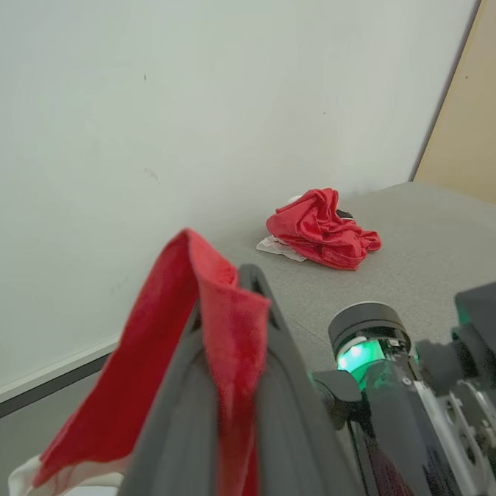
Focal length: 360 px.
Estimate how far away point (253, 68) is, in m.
0.74
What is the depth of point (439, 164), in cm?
151.9
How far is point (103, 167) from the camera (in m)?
0.60
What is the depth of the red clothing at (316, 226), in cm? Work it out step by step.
Real size ≈ 14.9 cm
Endpoints: (294, 202), (356, 267)
Apparent size = √((356 - 294)² + (267 - 202)²) = 90 px
Depth = focal length × real size / apparent size = 360 × 14.9 / 90 = 59.6 cm
